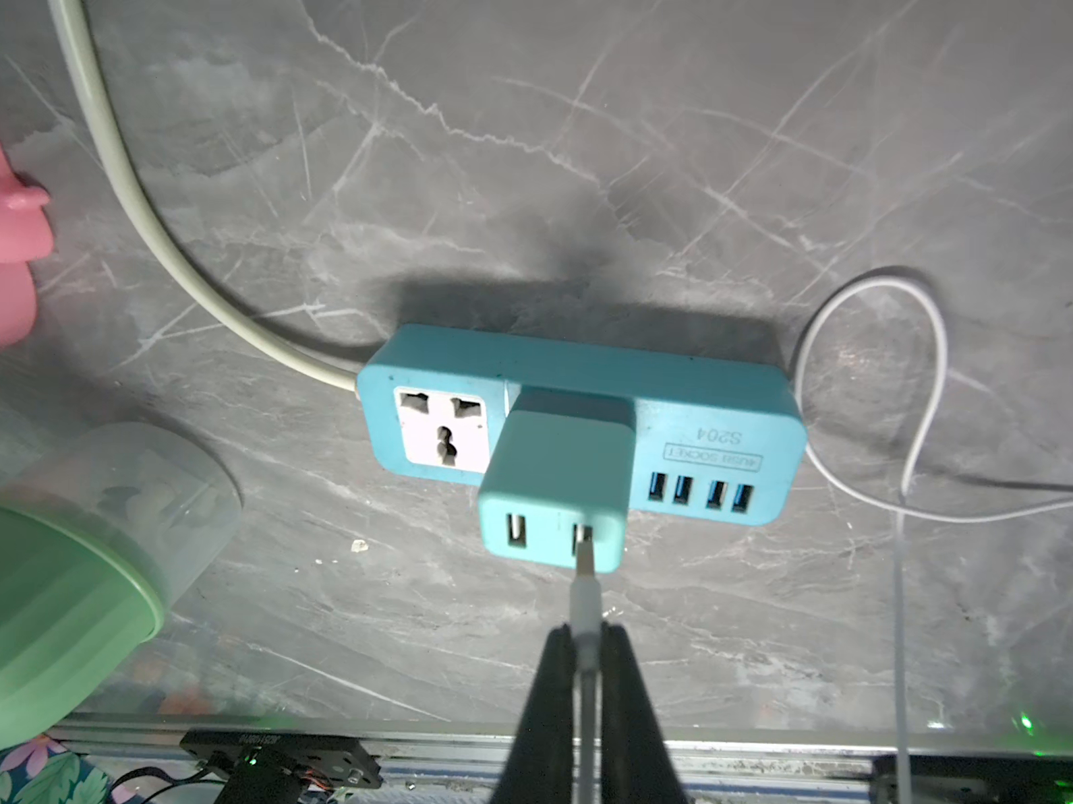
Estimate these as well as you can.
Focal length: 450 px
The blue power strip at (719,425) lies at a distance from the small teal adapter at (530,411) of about 6 cm.
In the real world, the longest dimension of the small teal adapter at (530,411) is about 16 cm.
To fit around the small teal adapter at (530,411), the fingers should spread 8 cm.
